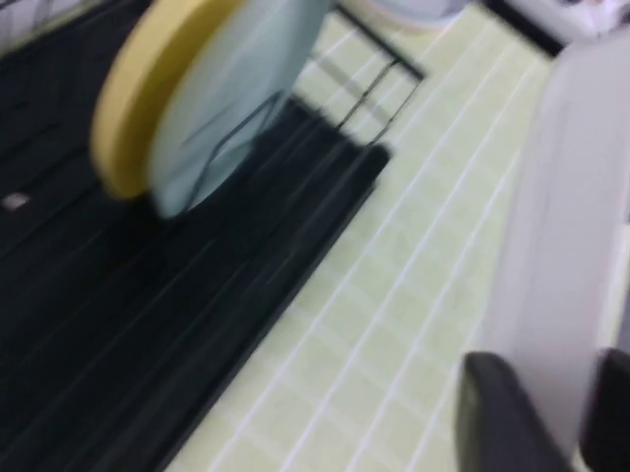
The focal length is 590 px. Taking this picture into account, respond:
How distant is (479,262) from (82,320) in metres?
0.358

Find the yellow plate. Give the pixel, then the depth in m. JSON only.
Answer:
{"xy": [119, 118], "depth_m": 0.316}

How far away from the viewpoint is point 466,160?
24.89 inches

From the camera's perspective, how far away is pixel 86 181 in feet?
1.413

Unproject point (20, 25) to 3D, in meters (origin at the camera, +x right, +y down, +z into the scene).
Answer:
(-0.230, -0.173, 0.472)

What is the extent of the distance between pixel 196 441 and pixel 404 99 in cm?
42.0

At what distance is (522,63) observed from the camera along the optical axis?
77.7cm

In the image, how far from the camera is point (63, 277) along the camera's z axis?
386 mm

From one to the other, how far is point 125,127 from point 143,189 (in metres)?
0.080

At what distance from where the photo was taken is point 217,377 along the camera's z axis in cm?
39.6

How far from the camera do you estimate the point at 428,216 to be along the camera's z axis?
0.570 metres

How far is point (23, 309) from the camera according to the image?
1.202 ft

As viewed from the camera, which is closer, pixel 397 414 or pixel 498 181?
pixel 397 414

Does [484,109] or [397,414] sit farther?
[484,109]

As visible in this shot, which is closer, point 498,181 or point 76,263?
point 76,263

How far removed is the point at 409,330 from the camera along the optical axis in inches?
19.44

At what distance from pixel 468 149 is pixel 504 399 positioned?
58.5 centimetres

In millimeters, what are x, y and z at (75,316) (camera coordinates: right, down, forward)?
(-148, 45, 376)

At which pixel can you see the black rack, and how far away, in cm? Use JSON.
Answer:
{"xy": [149, 325], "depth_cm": 38.9}

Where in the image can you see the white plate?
[561, 226]
